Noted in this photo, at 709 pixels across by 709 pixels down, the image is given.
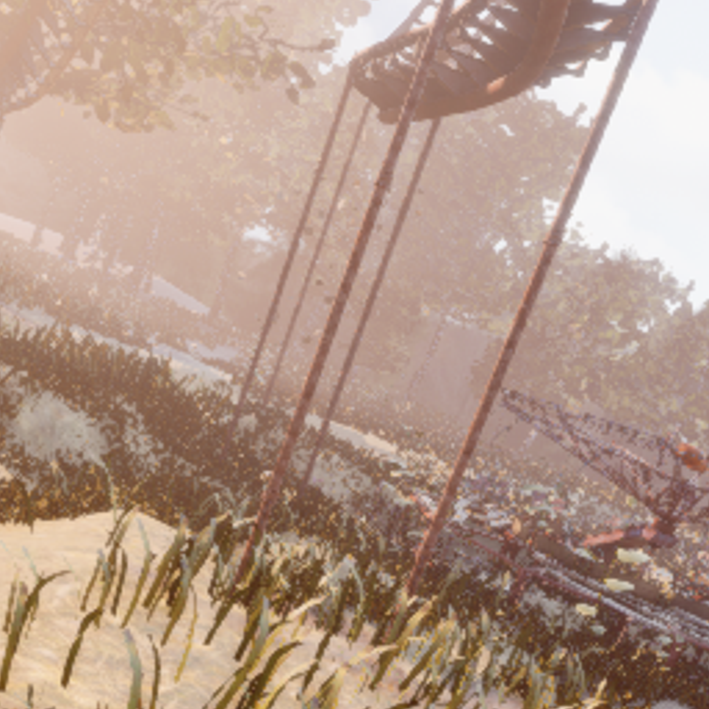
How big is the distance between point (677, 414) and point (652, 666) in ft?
213

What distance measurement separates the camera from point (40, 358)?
67.9 ft

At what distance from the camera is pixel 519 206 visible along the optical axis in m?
81.2

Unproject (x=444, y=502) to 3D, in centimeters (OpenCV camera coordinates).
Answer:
(108, 192, 1119)

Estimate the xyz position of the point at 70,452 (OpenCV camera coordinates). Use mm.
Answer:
(-5623, 1954, 16870)

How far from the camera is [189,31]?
101ft

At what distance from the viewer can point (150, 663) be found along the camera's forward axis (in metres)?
7.37

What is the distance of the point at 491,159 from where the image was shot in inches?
3147

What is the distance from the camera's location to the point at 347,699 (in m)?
8.73

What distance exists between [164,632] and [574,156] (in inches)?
3097

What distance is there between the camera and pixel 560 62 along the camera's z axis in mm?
15854

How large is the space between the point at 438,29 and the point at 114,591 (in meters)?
7.29

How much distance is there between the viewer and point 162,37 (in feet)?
91.7

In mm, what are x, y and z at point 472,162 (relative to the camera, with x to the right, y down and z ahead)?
(8796, -14487, 79053)

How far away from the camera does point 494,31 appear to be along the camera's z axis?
15.8 m
